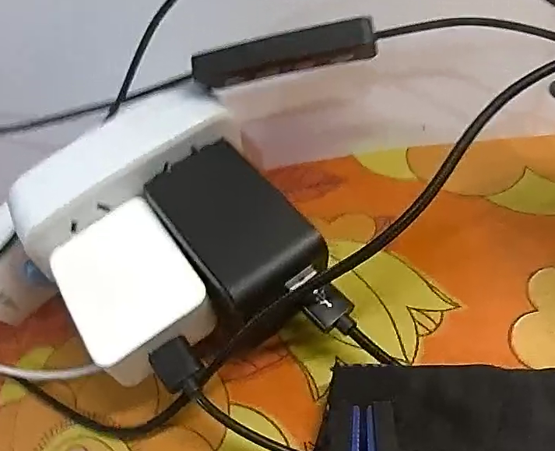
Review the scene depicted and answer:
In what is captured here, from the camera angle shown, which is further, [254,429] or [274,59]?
[274,59]

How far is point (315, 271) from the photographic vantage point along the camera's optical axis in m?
0.16

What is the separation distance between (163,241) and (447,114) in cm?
15.1

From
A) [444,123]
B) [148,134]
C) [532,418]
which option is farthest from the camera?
[444,123]

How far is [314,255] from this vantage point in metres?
0.16

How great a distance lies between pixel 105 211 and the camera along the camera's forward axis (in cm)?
17.7

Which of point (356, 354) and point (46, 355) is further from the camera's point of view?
point (46, 355)

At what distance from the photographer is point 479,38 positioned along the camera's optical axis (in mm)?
197

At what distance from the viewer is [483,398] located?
12.2cm

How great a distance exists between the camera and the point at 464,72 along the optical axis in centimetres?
21.1

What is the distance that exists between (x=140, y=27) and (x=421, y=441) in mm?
207

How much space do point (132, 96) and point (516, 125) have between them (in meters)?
0.19

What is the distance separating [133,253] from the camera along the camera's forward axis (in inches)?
6.60

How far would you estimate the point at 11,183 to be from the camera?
282 mm

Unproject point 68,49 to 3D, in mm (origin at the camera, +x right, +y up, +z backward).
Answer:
(-109, 92, -219)

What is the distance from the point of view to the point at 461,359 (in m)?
0.15

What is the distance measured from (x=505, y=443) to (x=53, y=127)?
26.2cm

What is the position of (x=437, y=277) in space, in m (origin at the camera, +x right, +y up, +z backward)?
(0.062, -0.020, -0.176)

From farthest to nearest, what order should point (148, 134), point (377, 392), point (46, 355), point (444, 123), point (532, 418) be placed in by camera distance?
point (444, 123), point (46, 355), point (148, 134), point (377, 392), point (532, 418)

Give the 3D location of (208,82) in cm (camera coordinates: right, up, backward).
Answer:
(-2.9, 5.7, -18.5)

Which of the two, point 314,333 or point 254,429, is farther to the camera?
point 314,333

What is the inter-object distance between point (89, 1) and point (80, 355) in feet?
0.54
